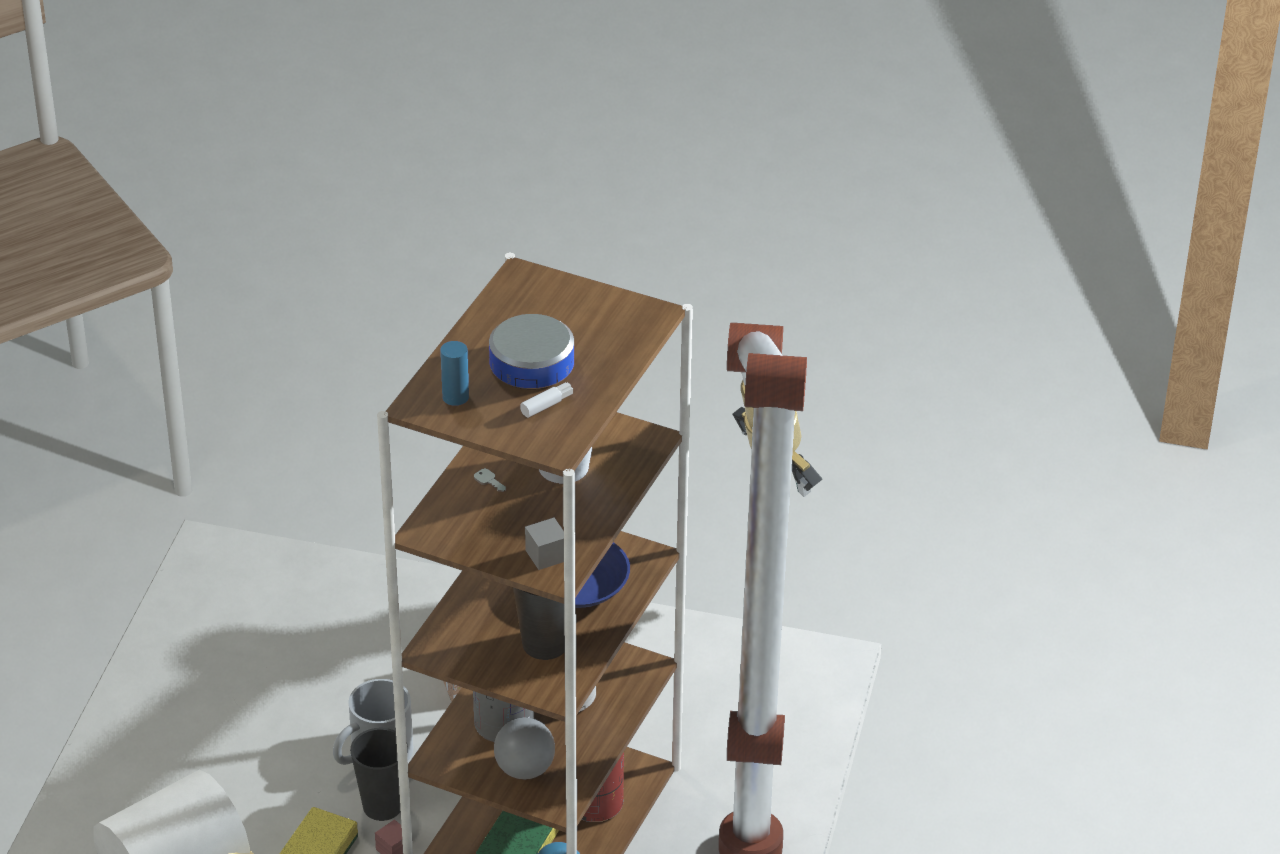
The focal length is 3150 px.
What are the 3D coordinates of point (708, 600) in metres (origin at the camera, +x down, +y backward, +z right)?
(0.268, -4.862, 0.106)

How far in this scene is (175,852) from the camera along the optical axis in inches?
120.20

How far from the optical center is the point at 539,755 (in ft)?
11.127

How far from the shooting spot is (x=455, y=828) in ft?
11.820

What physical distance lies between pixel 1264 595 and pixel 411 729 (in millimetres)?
1727

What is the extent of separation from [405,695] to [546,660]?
39.0cm

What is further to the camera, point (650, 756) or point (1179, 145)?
point (1179, 145)

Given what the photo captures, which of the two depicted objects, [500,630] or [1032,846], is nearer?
[500,630]

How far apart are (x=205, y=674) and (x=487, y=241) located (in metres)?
1.877

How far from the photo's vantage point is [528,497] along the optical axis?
3.269 metres

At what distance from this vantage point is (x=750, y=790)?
3.498 m

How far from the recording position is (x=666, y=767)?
12.067 ft

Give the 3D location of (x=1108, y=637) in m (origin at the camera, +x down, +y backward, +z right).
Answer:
(0.322, -4.808, 0.716)

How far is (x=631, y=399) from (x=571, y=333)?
207.3 cm

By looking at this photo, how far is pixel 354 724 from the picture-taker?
11.936ft

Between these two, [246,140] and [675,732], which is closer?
[675,732]

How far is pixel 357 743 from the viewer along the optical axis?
3.590 m

